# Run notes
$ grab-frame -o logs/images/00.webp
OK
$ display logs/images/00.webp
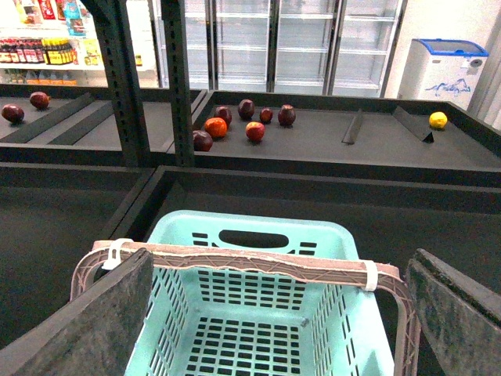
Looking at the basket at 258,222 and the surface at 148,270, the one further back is the basket at 258,222.
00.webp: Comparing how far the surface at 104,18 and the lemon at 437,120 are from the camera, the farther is the lemon at 437,120.
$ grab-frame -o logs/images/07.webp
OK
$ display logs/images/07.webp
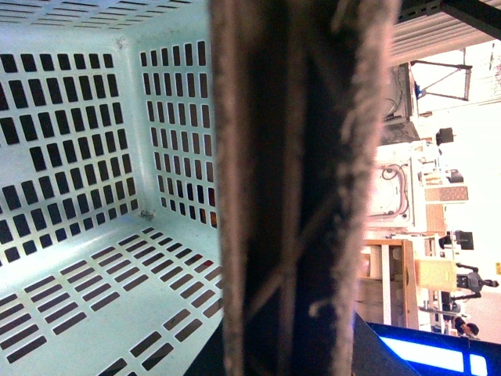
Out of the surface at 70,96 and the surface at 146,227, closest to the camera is the surface at 70,96.
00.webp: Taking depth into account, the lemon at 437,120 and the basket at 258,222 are 1242 mm apart.
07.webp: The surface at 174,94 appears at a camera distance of 292 mm.
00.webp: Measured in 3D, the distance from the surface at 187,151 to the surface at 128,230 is 296 mm.
